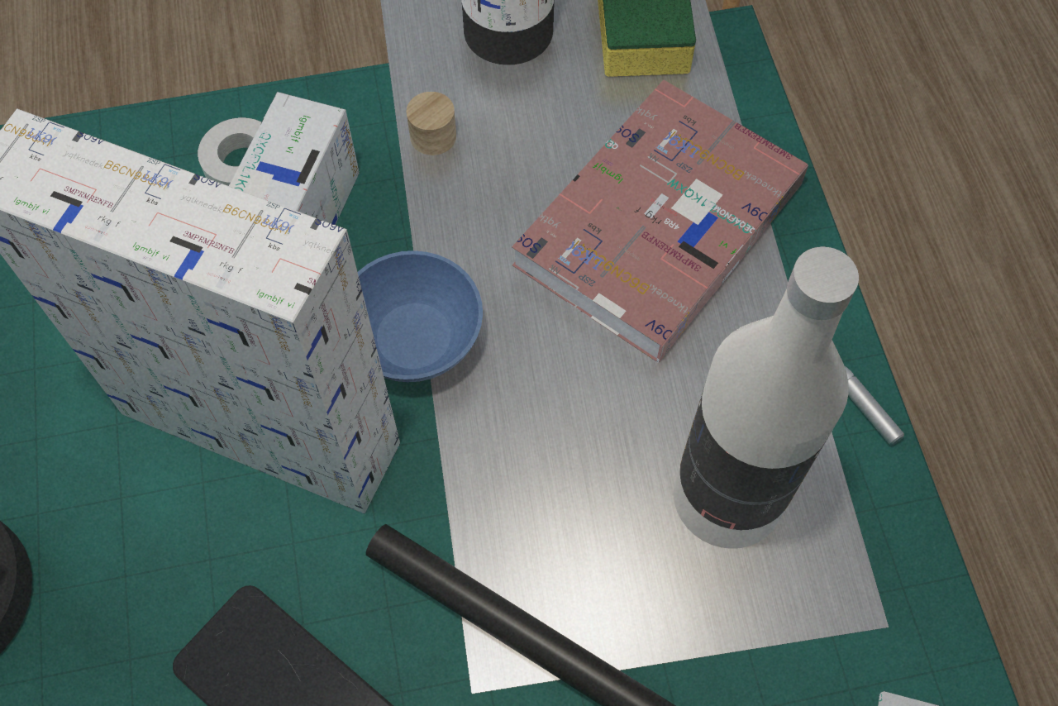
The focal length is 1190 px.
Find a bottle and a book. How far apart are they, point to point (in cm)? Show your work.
Bottle: at (767, 408), depth ≈ 62.5 cm
Book: at (659, 218), depth ≈ 89.1 cm
Offset across the image ≈ 13.3 cm
Depth offset = 89.1 − 62.5 = 26.6 cm
Straight-line distance = √(offset across the image² + depth offset²) = √(13.3² + 26.6²) = 29.7 cm
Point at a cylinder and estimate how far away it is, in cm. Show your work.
Pixel: (431, 123)
Opposite edges: (428, 91), (434, 155)
Span in pixels = √((434 − 428)² + (155 − 91)²) = 64 px
Actual span ≈ 4.9 cm
Distance from the camera = focal length × actual span / span in pixels = 1190 × 4.9 / 64 = 91.1 cm
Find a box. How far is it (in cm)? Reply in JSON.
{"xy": [201, 307], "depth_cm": 59.8}
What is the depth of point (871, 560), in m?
0.801
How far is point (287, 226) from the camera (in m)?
0.589
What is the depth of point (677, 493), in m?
0.802
